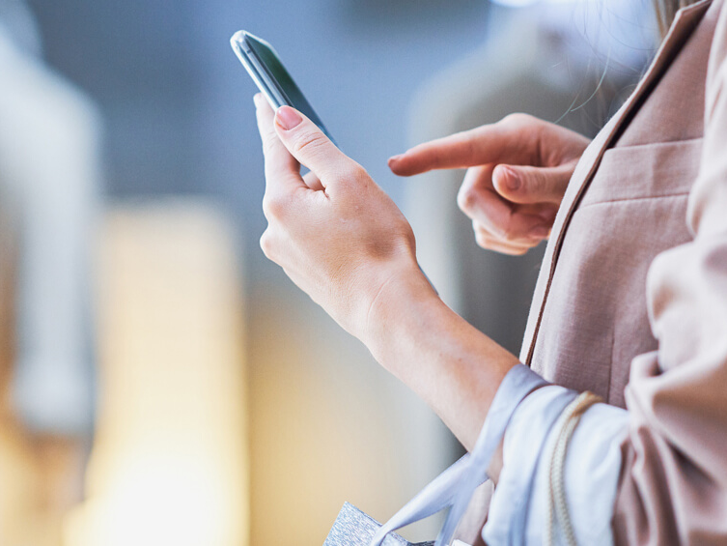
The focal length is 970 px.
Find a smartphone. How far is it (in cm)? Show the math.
Position in the image: (272, 76)
Edges: (234, 33), (331, 141)
Apparent size = √((331 - 234)² + (141 - 33)²) = 145 px
Real size ≈ 9.7 cm
Distance from the camera = focal length × real size / apparent size = 970 × 9.7 / 145 = 64.9 cm
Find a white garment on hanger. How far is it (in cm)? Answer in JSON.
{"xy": [40, 213], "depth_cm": 136.9}
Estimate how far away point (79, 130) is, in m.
1.417
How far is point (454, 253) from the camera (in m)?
1.418
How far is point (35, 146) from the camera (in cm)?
136.8
